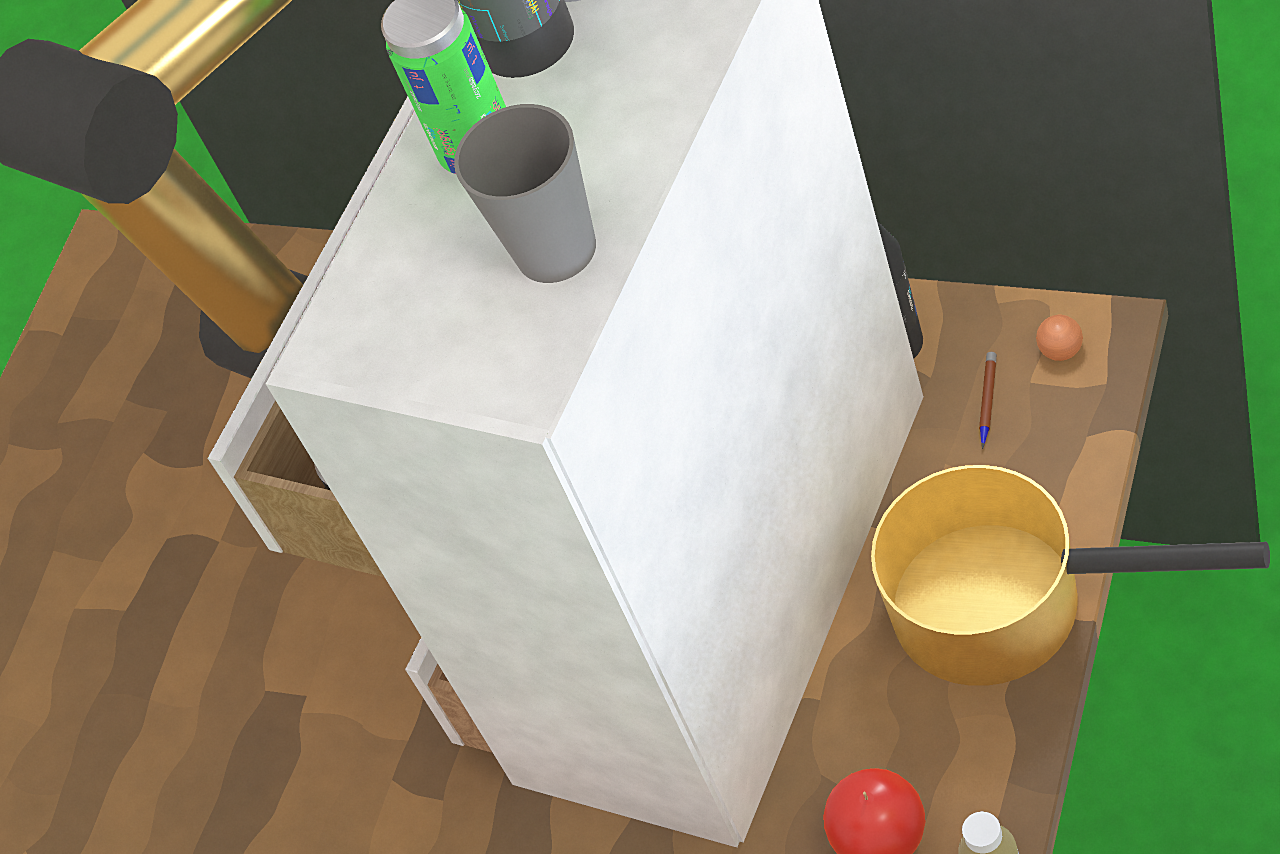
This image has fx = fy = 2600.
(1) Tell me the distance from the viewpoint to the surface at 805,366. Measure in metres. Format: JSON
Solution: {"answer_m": 2.14}
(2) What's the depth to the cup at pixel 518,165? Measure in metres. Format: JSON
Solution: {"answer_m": 1.80}
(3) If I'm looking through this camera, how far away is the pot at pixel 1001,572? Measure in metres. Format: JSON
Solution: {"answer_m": 2.31}
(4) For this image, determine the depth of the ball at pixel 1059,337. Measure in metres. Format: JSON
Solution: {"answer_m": 2.40}
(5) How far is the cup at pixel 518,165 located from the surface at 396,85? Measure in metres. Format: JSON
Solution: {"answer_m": 1.13}
